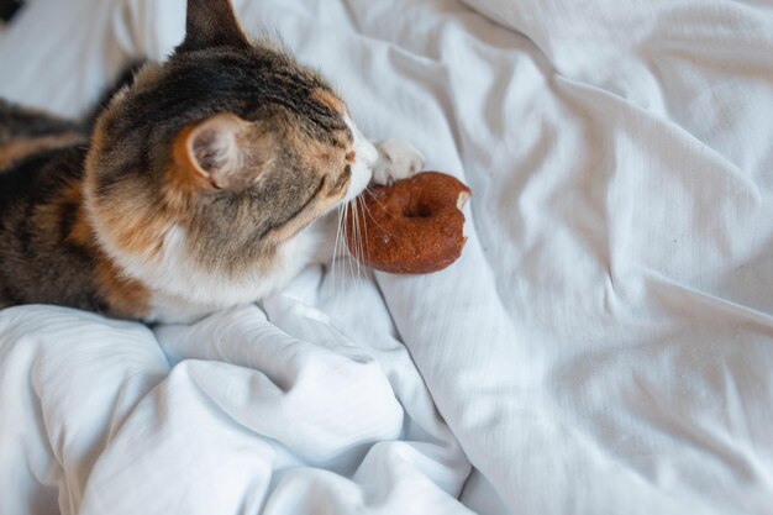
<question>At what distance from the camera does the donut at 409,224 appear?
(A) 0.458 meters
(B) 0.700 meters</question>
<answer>A</answer>
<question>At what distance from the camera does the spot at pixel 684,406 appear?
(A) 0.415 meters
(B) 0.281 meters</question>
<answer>A</answer>
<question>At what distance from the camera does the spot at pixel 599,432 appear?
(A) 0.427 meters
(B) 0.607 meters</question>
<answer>A</answer>
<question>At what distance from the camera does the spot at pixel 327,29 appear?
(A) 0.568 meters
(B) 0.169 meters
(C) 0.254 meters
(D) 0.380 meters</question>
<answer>A</answer>
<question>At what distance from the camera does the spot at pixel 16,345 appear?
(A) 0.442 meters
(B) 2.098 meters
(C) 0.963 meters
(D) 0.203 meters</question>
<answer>A</answer>
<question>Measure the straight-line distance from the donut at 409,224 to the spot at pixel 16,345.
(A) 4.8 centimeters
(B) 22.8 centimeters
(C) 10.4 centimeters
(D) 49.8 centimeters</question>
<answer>B</answer>
